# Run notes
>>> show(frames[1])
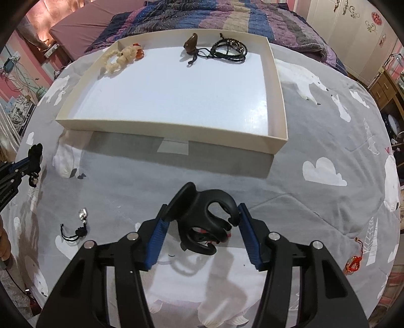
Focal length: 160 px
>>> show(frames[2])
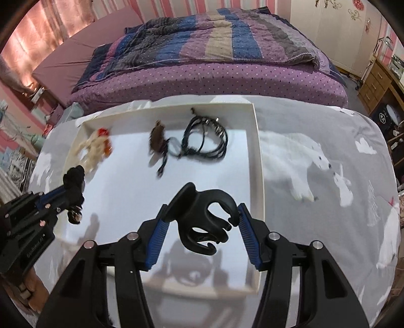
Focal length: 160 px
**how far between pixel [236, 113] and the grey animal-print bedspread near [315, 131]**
About 141 millimetres.

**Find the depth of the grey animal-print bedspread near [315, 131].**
About 204 millimetres.

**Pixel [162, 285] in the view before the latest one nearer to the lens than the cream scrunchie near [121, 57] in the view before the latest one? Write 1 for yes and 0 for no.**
1

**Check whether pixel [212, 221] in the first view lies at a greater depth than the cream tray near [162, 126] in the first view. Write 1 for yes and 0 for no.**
0

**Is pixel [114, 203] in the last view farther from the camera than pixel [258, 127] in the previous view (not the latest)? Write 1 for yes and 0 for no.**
1

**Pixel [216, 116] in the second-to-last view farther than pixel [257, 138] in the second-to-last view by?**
About 43 millimetres.

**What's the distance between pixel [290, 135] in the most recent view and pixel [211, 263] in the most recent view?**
About 210 millimetres.

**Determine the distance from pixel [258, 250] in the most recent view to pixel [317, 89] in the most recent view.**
About 968 millimetres.

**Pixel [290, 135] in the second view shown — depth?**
About 207 millimetres.

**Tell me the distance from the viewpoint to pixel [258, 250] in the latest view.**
About 67 millimetres.

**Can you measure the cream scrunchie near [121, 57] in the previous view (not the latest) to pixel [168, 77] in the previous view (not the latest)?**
About 127 millimetres.

